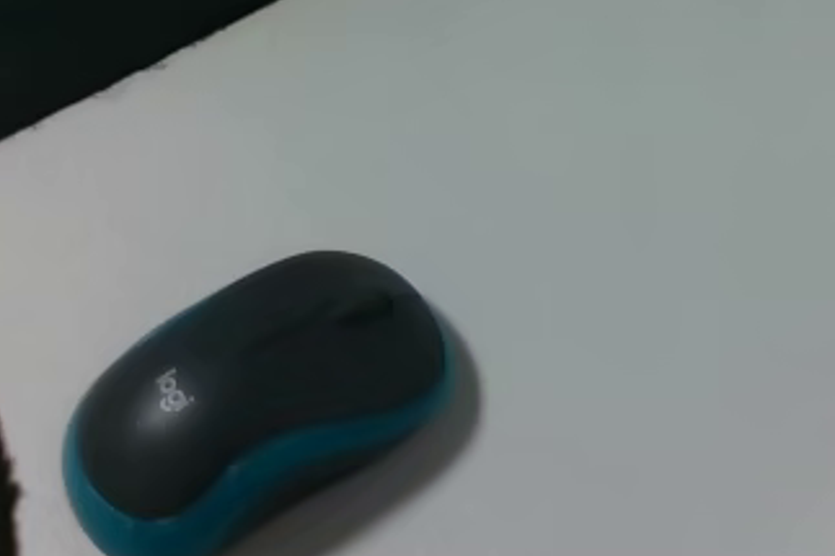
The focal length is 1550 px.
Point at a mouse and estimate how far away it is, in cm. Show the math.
Location: (314, 363)
Edge pixels: (74, 509), (423, 298)
Apparent span = √((423 - 74)² + (509 - 298)²) = 408 px
Real span ≈ 9.7 cm
Depth = focal length · real span / apparent span = 1550 · 9.7 / 408 = 36.9 cm
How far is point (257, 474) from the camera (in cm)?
36.7
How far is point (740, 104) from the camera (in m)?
0.46
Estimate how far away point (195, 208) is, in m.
0.45
